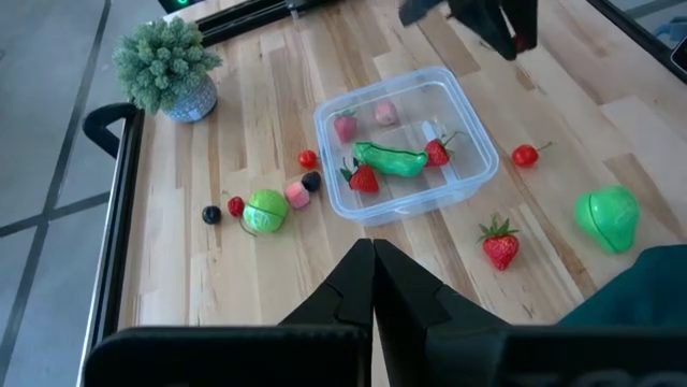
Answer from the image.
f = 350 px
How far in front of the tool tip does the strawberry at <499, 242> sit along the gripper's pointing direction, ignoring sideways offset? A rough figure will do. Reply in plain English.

Estimated 198 mm.

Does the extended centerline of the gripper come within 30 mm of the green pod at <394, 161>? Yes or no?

no

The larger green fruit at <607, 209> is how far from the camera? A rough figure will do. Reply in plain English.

About 302 mm.

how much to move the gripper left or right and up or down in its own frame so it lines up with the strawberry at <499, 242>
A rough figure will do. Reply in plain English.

To line the gripper up with the strawberry at <499, 242> in its own frame, it should move 134 mm right and 97 mm down.

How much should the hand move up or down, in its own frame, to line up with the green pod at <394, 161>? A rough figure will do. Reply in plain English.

The gripper's vertical error to the green pod at <394, 161>, expressed in its own frame, is 45 mm down.

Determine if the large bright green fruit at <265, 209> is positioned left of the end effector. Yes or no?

yes

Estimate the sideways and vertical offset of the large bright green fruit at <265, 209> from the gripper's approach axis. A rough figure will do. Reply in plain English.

Move 105 mm left and 96 mm down.

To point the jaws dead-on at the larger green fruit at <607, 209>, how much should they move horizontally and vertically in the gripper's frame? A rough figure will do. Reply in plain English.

The gripper should go 218 mm right and 58 mm down.

